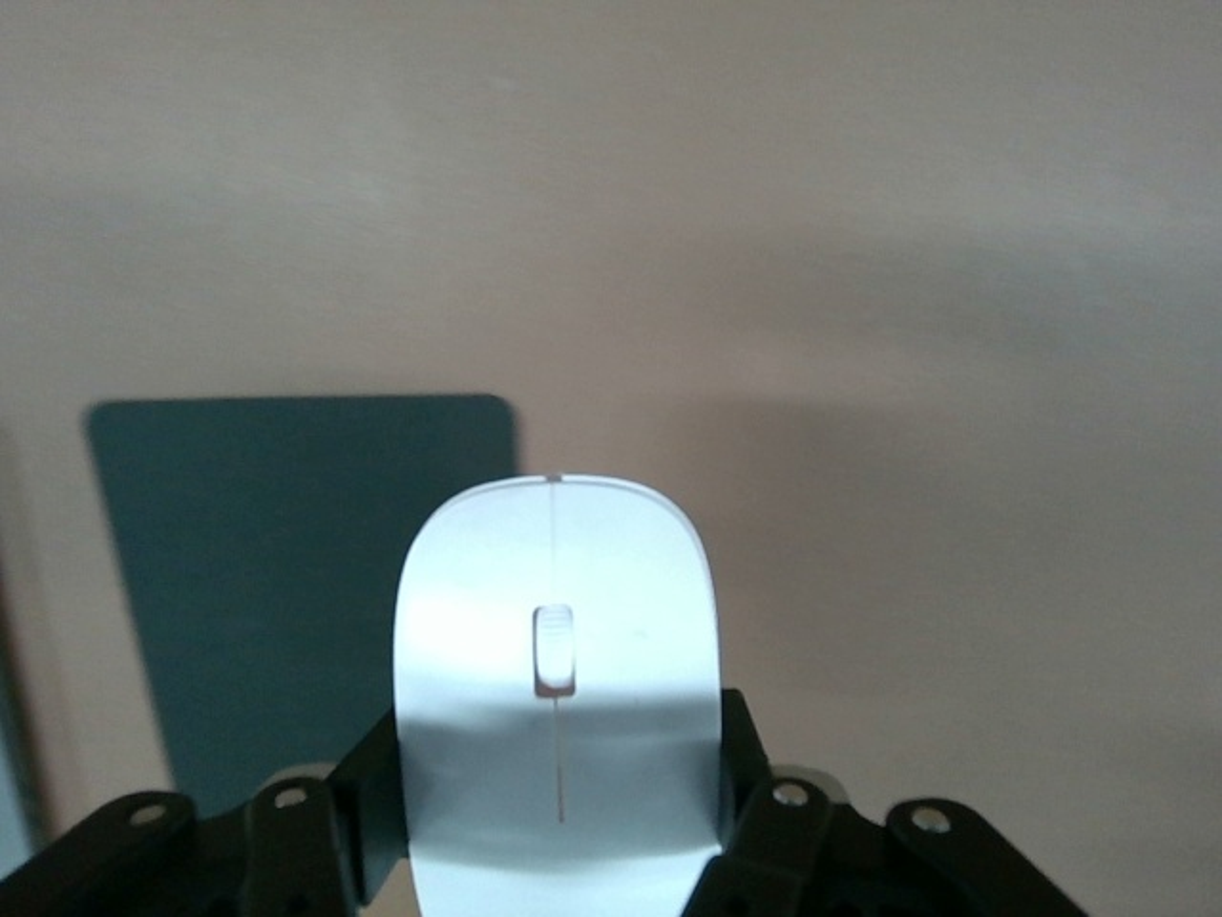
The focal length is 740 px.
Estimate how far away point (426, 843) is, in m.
0.130
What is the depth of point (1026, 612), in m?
0.286
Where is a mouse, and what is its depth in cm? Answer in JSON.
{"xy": [558, 669], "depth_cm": 12.5}
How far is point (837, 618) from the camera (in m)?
0.290
